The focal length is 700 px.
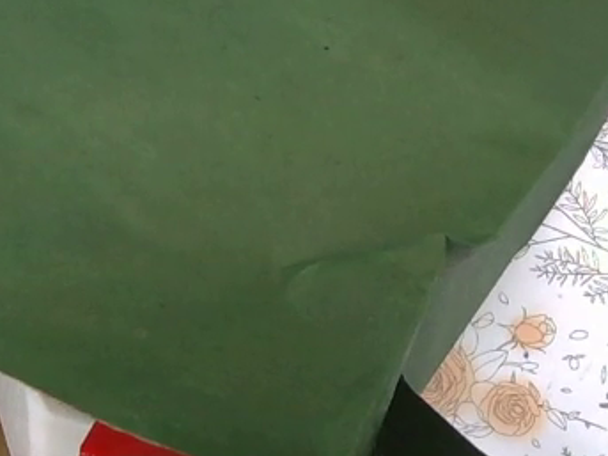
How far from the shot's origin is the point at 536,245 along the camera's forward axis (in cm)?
33.4

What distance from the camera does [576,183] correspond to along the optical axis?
0.330 meters

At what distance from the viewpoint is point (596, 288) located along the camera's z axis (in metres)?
0.323

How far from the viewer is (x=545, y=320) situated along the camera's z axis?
12.95 inches

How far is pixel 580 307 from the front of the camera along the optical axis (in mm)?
324

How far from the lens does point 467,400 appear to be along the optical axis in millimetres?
338

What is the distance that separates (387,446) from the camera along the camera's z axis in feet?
0.274

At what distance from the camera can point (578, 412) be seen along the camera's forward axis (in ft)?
1.053
